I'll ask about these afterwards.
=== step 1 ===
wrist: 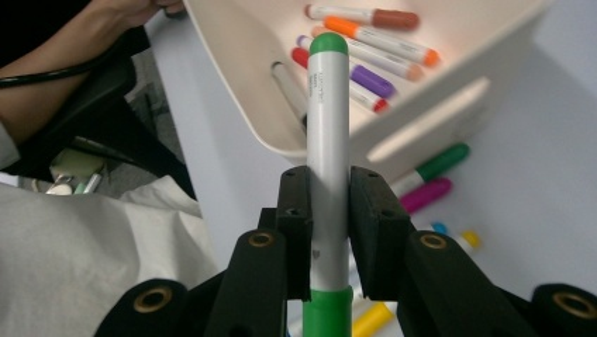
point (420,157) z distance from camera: 249mm
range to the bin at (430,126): 199mm
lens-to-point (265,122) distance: 210mm
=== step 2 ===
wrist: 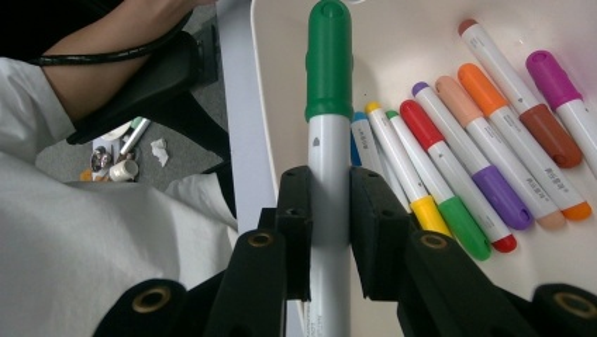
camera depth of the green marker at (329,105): 95mm
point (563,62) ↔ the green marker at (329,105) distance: 224mm
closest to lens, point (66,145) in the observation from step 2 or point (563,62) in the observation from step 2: point (563,62) in the observation from step 2
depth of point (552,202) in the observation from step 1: 234mm
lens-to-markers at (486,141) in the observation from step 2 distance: 222mm
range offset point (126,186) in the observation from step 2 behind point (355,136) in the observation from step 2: 160mm
